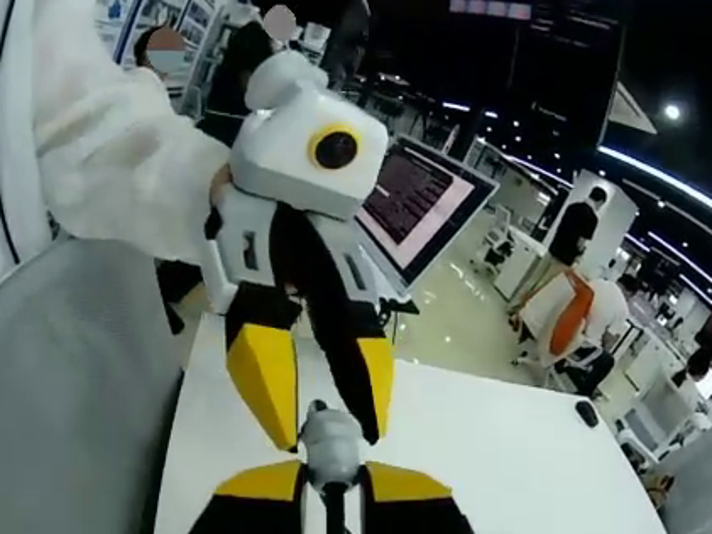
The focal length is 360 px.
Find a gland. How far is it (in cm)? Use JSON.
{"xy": [330, 441], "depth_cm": 12.2}
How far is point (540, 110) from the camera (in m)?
0.382
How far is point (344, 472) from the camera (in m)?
0.114
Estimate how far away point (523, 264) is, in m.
3.709
